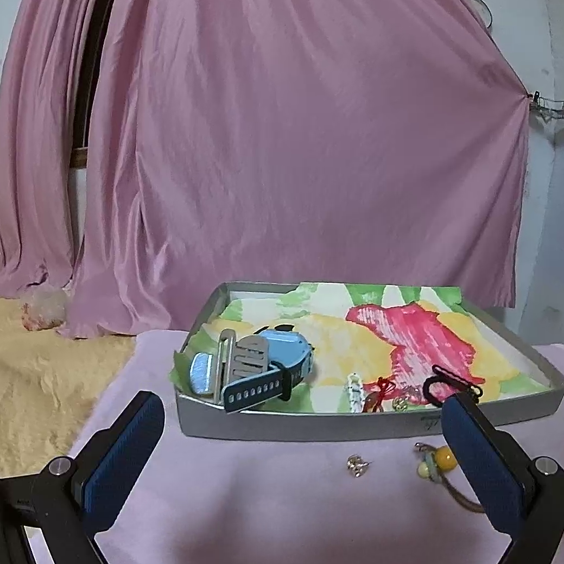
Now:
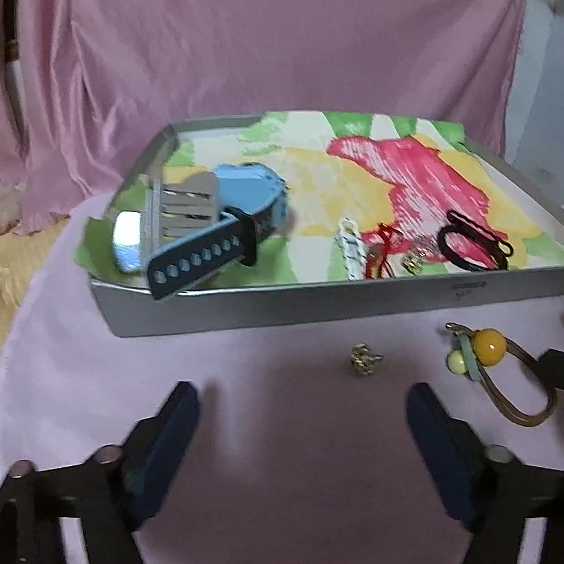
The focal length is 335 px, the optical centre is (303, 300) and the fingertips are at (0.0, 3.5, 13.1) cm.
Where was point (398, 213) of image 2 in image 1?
[396, 369]
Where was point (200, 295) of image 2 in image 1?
[251, 413]
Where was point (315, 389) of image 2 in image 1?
[321, 481]
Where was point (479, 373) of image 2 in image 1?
[439, 477]
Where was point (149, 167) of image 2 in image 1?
[209, 318]
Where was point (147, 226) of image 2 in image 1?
[224, 368]
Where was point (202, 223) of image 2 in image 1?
[256, 369]
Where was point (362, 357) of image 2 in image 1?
[355, 464]
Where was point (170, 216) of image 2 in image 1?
[237, 362]
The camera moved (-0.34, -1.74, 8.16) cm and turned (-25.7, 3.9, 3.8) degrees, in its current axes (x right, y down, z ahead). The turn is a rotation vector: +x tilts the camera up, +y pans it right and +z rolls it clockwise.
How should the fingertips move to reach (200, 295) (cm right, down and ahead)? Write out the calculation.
Same point in image 1: (251, 413)
Lens distortion: small
Corrected for the turn = (251, 413) rotated by (25.7, -3.9, -3.8) degrees = (233, 263)
Parallax in x = 233 - 200 = 33 px
Pixels from centre = 233 - 303 = -70 px
Depth = (focal length * move right - pixels from centre * move ahead) / parallax = (335 * (-0.34) - (-70) * 8.16) / 33 = (-113.9 - (-571.2)) / 33 = 457.3 / 33 = 13.9 cm
Right of the camera: about -4.4 cm
Down from the camera: about -0.2 cm
From the fingertips = (right, down, depth) - fingertips = (-4.4, -0.2, 13.9) - (0.0, 3.5, 13.1) = (-4.4, -3.7, 0.8) cm
Between the fingers? no
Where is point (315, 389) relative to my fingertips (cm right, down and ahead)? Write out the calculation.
Same point in image 1: (321, 481)
Lens distortion: too large to triangulate
Depth: about 14.1 cm
Right of the camera = (x - centre x) * depth / focal length = (315 - 303) * 14.1 / 335 = 0.5 cm
Down from the camera = (y - centre y) * depth / focal length = (389 - 300) * 14.1 / 335 = 3.7 cm
From the fingertips = (right, down, depth) - fingertips = (0.5, 3.7, 14.1) - (0.0, 3.5, 13.1) = (0.5, 0.2, 1.0) cm
Between the fingers? maybe
